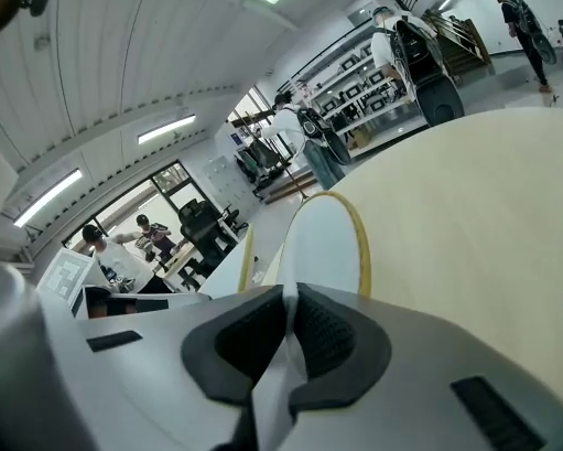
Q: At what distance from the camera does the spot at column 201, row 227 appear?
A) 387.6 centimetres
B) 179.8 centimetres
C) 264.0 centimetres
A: B
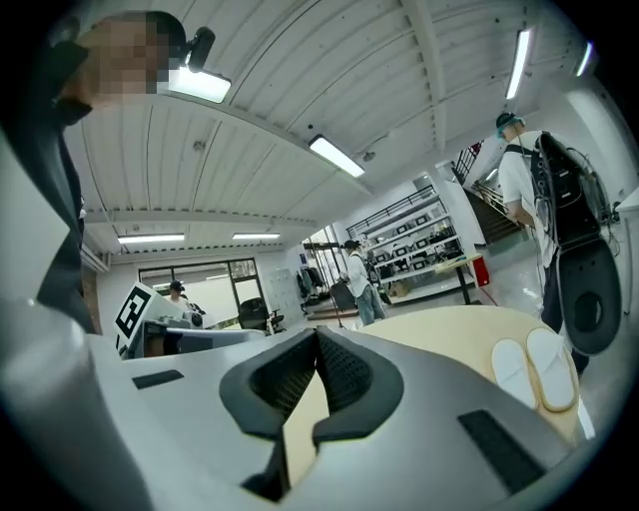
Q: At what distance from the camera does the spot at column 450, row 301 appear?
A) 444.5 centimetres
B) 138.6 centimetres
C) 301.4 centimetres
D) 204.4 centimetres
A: D
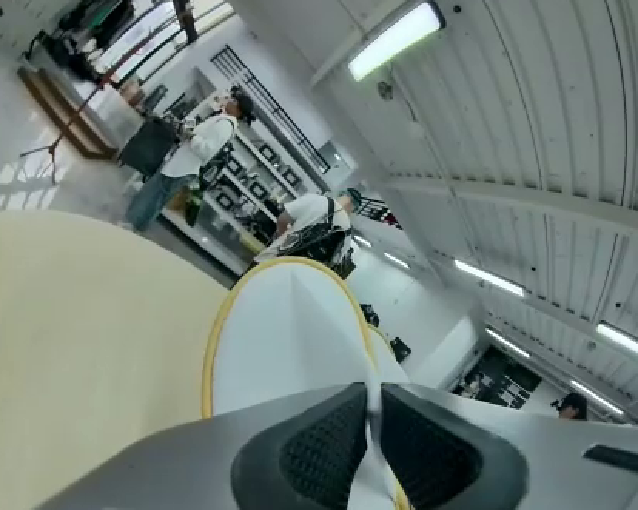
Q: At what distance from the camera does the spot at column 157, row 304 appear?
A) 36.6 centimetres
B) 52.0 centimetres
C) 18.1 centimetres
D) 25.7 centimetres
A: B
